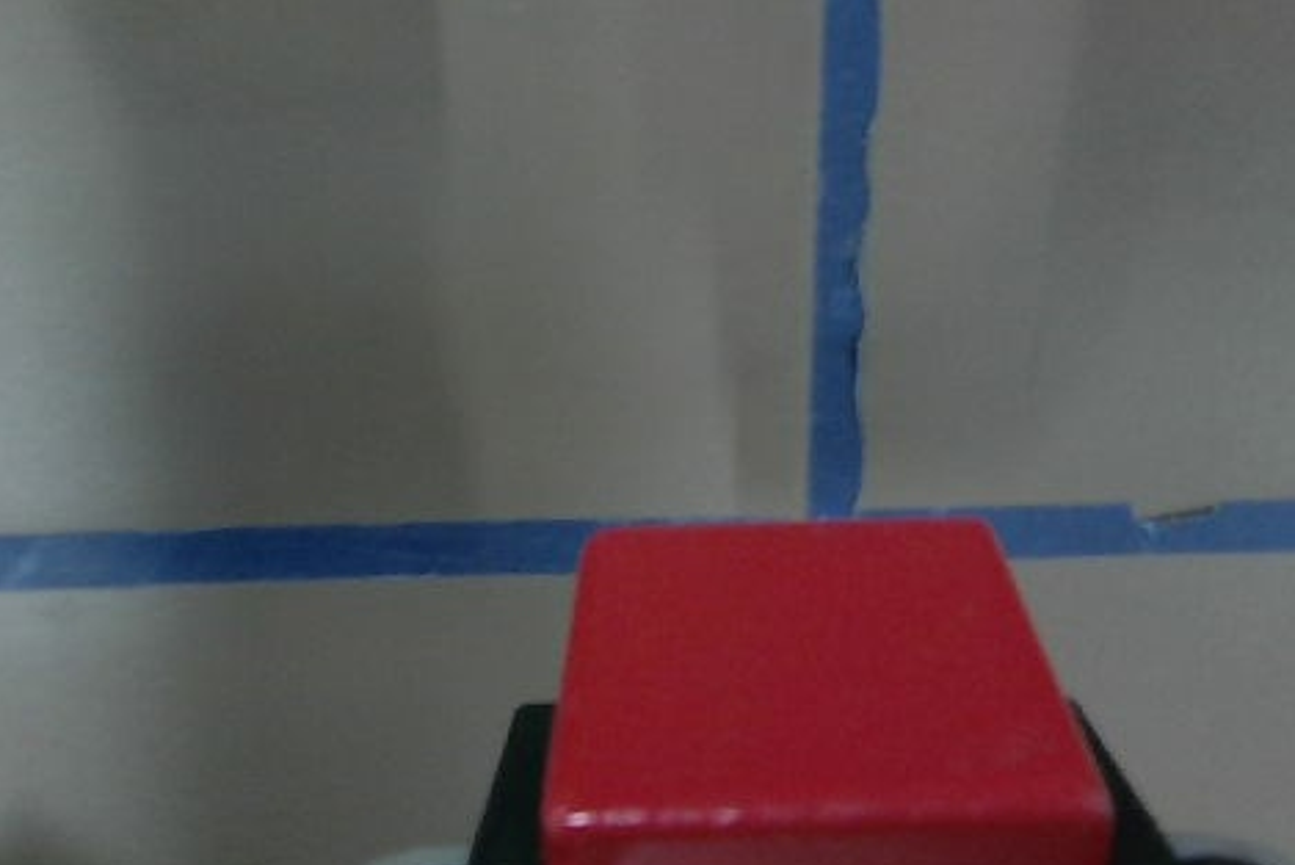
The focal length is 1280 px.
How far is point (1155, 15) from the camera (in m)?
0.212
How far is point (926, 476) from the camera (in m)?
0.225
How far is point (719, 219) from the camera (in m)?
0.214
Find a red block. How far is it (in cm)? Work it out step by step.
Location: (824, 764)
Opposite edges: (553, 746), (1083, 746)
Apparent size = 1083 − 553 = 530 px
Actual size ≈ 4.9 cm
Distance = focal length × actual size ÷ apparent size = 1280 × 4.9 ÷ 530 = 11.8 cm
